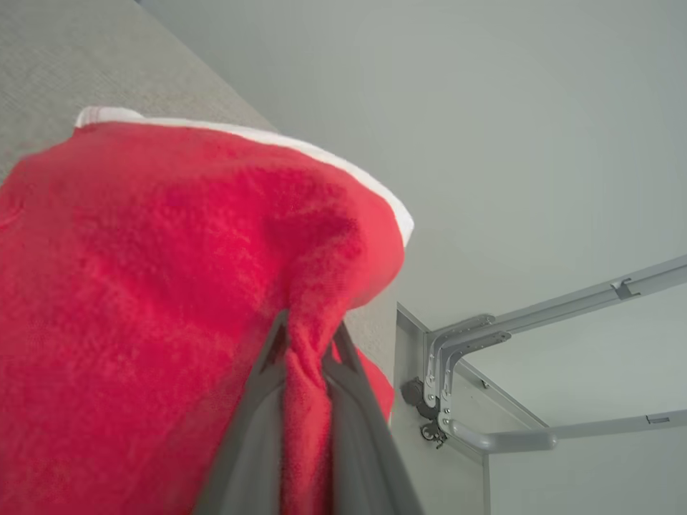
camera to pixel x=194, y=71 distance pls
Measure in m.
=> Close to 0.295 m.
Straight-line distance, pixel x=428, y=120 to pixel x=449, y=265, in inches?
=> Approximately 12.3 in.
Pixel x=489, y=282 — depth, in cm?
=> Roughly 79.2 cm.
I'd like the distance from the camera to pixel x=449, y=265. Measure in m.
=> Approximately 0.782 m.
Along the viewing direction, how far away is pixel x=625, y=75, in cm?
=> The camera is 51.6 cm from pixel x=625, y=75.
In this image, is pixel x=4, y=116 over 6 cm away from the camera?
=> Yep.
